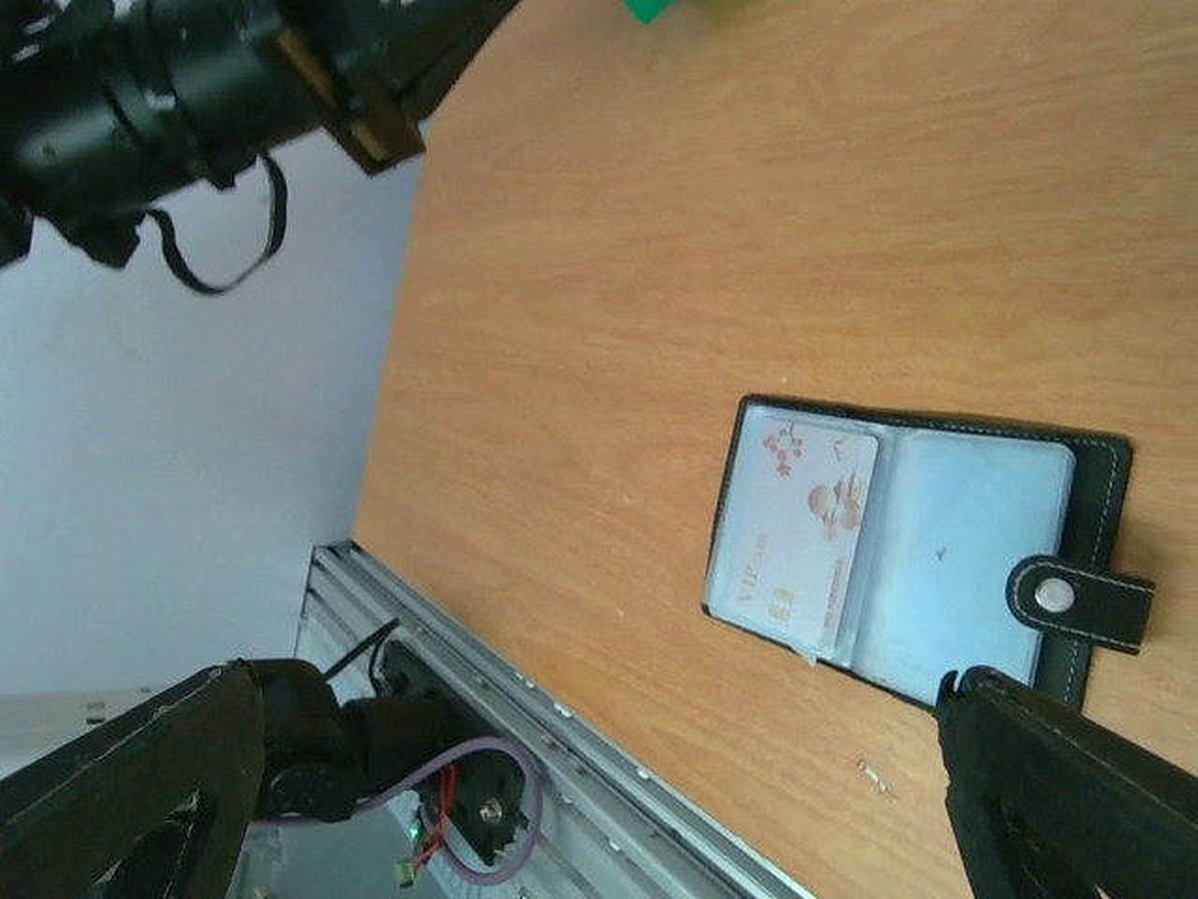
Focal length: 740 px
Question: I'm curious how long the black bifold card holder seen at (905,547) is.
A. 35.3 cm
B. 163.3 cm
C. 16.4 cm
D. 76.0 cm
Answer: C. 16.4 cm

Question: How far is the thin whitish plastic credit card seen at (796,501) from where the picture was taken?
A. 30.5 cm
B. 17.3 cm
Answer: A. 30.5 cm

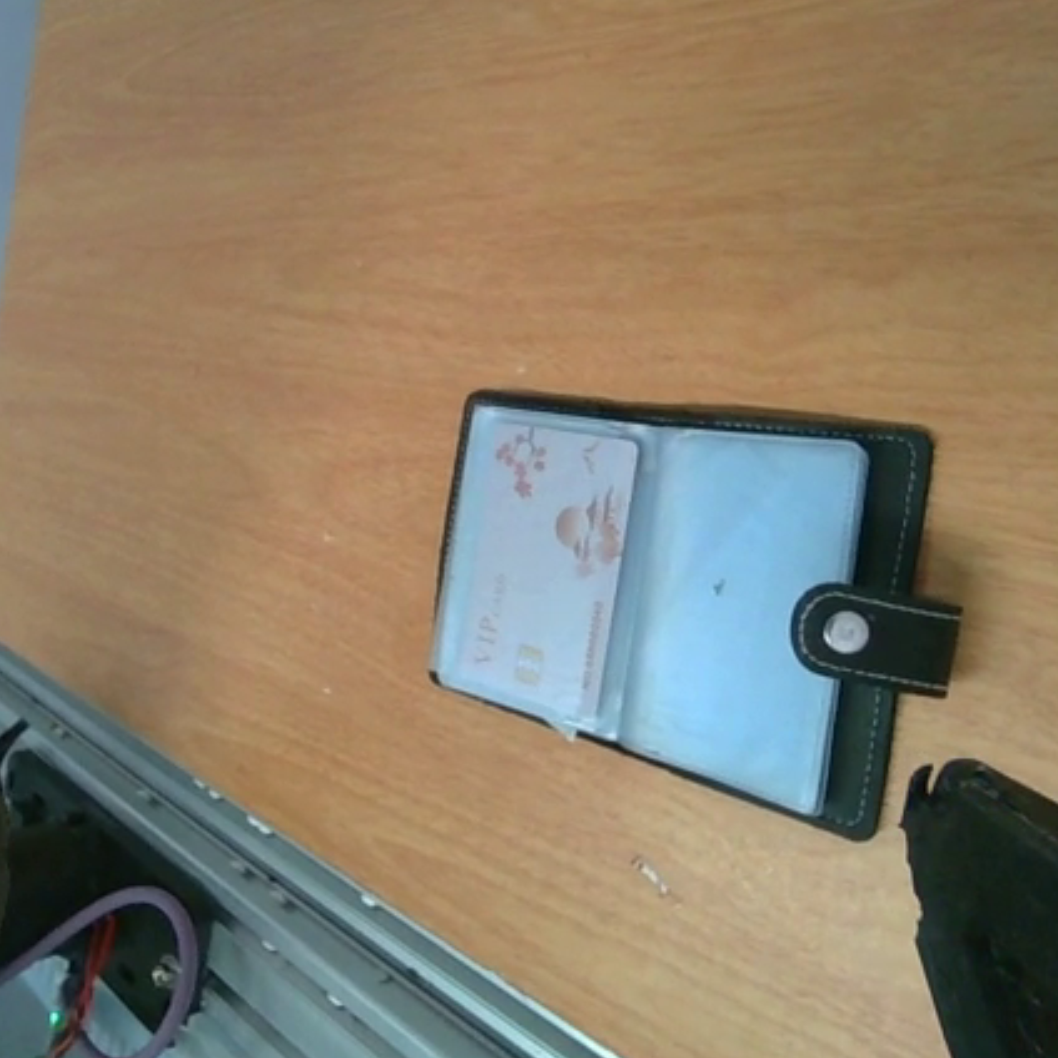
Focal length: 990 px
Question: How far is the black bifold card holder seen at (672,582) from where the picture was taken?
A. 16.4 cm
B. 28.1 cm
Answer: B. 28.1 cm

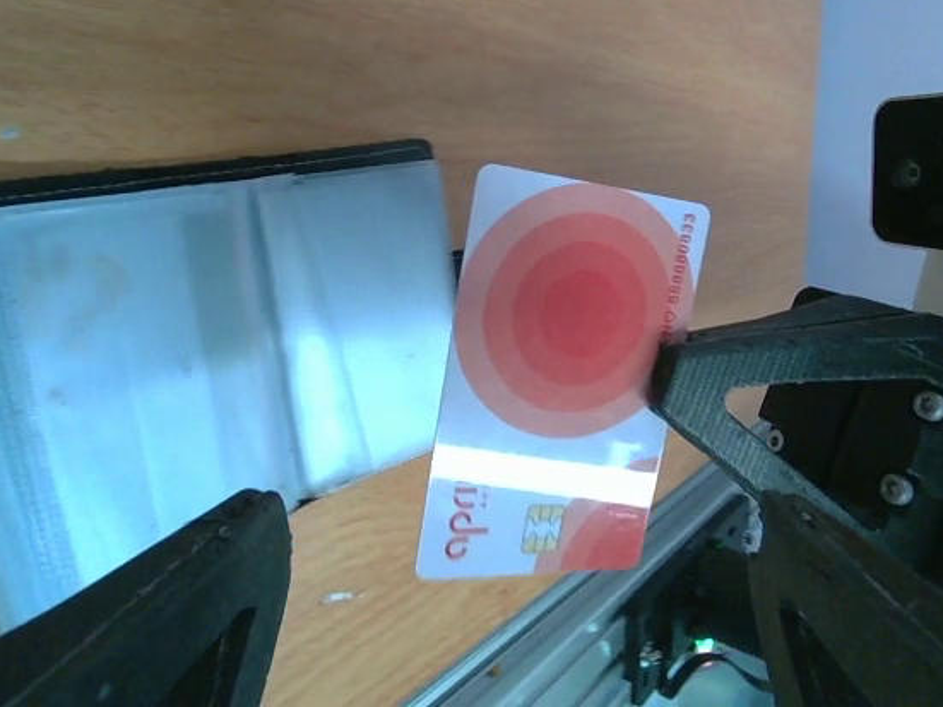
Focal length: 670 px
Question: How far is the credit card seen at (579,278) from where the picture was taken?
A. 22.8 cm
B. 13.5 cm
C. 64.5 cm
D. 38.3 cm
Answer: B. 13.5 cm

